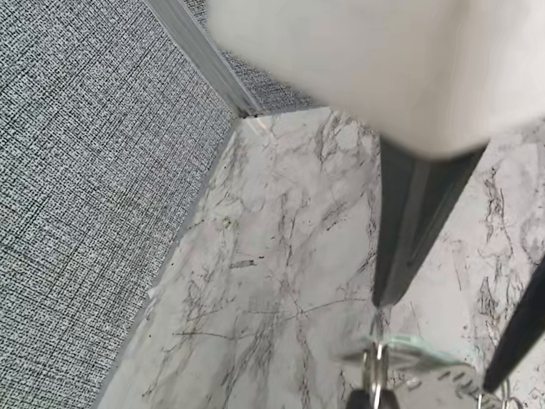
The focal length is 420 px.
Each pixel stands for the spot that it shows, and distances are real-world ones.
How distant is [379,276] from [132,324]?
2.099 feet

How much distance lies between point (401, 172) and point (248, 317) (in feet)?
1.586

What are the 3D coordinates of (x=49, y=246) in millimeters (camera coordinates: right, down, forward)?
(-281, 49, 639)

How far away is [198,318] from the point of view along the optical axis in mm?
614

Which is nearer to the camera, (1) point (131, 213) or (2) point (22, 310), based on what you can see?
(2) point (22, 310)

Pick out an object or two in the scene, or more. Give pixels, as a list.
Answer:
- keyring (377, 369)

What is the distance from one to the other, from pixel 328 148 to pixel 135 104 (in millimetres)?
319

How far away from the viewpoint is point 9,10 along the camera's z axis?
0.599 metres

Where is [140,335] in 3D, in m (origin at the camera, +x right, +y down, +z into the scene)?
(-0.174, 0.170, 0.660)

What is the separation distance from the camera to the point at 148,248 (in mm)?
745

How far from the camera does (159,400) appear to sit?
57.6 cm

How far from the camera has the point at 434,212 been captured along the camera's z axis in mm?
121

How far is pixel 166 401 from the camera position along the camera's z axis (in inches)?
22.43

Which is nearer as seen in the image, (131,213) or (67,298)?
(67,298)

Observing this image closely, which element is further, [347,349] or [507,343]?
[347,349]

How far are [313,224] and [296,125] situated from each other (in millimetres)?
217

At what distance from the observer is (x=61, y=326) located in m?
0.647

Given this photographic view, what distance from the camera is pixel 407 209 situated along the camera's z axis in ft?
0.370
